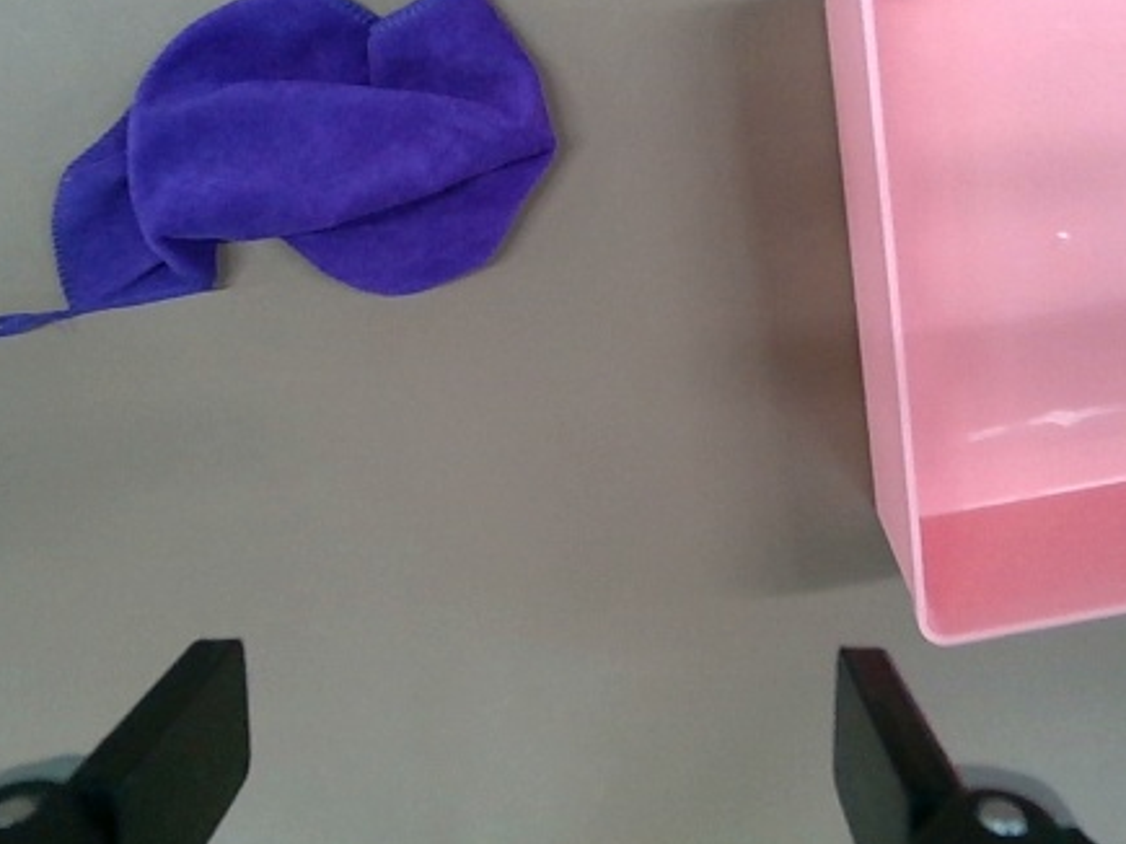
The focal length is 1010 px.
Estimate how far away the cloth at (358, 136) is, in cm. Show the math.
Actual size ≈ 23.1 cm
Opposite edges: (69, 168), (551, 116)
Size in the image = √((551 - 69)² + (168 - 116)²) = 485 px
Depth = focal length × actual size / size in the image = 1010 × 23.1 / 485 = 48.1 cm
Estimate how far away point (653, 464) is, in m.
0.556
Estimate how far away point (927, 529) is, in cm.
56.1
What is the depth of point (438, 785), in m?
0.611
